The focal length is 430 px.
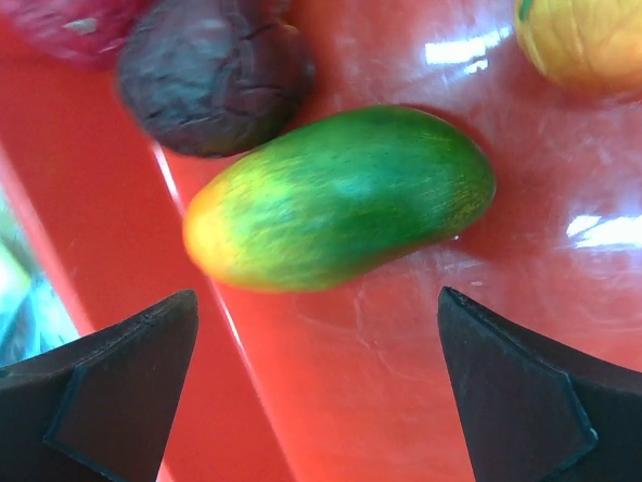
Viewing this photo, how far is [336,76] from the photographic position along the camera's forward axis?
0.178 m

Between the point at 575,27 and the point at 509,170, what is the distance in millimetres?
84

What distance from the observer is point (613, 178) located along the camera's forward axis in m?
0.152

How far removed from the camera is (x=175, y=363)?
12.6 cm

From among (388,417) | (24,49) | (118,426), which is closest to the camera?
(118,426)

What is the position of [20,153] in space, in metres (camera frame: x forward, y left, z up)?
(0.175, 0.125, 0.036)

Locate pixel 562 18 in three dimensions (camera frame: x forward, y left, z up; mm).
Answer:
(87, -50, 46)

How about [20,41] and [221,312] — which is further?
[221,312]

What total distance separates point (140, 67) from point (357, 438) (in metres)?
0.219

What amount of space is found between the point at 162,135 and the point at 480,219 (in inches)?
5.05

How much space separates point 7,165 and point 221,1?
11.5 centimetres

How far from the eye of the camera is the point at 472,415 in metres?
0.115

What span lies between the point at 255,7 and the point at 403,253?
0.309 feet

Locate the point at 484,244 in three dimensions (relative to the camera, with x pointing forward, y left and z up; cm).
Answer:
(17.9, -6.9, -0.2)

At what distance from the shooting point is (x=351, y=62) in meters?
0.174

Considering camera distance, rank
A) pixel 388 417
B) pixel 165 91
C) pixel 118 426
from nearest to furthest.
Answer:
pixel 118 426 → pixel 165 91 → pixel 388 417

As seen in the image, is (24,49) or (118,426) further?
(24,49)

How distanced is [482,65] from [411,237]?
7.1 cm

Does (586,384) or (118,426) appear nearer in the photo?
(586,384)

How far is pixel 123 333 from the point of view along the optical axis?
101 millimetres

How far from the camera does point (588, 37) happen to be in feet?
0.278

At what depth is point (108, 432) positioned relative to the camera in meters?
0.087

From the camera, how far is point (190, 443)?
22.0 cm
